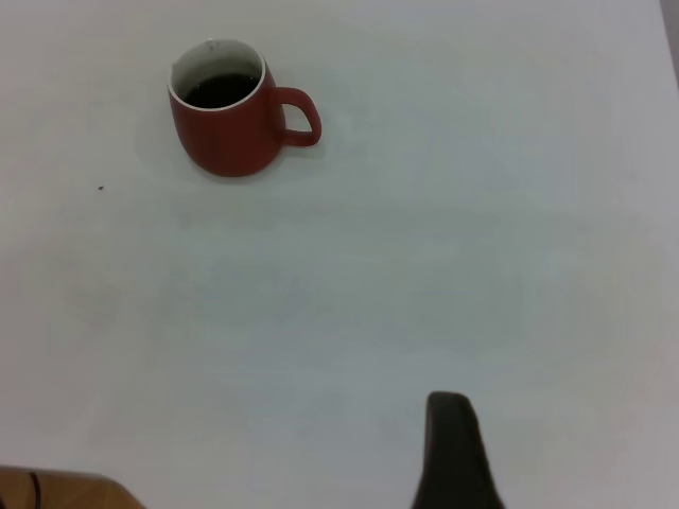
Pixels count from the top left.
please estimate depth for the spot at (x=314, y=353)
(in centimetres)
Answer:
The depth is 50 centimetres.
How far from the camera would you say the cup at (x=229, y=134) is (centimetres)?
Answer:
Depth: 52 centimetres.
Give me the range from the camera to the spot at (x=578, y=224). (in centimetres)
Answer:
Estimated at 55 centimetres.
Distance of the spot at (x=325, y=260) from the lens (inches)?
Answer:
I'd say 21 inches.
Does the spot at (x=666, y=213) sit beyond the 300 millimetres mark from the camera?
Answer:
Yes
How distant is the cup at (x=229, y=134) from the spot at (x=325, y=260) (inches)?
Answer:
Looks like 5 inches.
